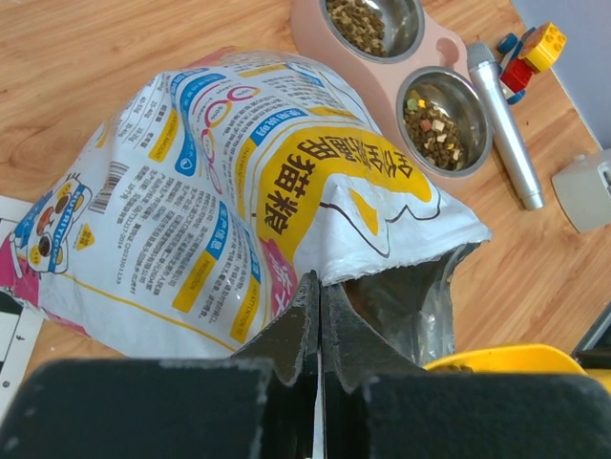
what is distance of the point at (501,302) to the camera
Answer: 51.9 centimeters.
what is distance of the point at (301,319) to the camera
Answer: 10.0 centimeters.
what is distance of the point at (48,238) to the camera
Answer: 27.4 centimeters.
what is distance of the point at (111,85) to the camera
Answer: 40.7 centimeters.
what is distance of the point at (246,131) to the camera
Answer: 19.4 centimeters.
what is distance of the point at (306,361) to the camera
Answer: 7.7 centimeters.
